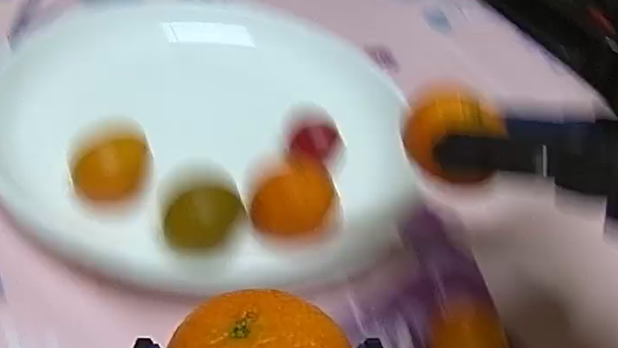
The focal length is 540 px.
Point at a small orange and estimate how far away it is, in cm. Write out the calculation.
Pixel: (295, 199)
Opposite edges: (252, 196), (335, 196)
Apparent span = 335 - 252 = 83 px
Actual span ≈ 3.9 cm
Depth = focal length * actual span / apparent span = 540 * 3.9 / 83 = 25.4 cm
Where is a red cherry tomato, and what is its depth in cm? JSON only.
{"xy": [314, 135], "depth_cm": 29.4}
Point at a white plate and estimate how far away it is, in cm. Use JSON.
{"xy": [217, 80], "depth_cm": 35.3}
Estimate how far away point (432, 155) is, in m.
0.179
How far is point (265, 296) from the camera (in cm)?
11.9
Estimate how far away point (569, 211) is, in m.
0.339
